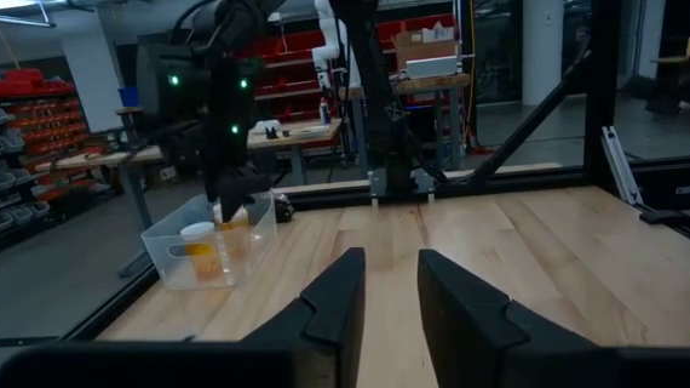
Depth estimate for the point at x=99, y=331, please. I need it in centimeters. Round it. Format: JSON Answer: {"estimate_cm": 46}
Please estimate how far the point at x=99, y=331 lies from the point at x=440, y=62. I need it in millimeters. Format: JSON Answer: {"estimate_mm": 2128}
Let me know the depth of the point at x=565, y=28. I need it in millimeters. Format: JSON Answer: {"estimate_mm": 4674}
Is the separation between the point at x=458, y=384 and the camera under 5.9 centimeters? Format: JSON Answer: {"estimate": false}
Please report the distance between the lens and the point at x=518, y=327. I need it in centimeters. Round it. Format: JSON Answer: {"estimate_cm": 6}
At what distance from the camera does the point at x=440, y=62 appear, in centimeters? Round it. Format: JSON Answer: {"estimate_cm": 221}
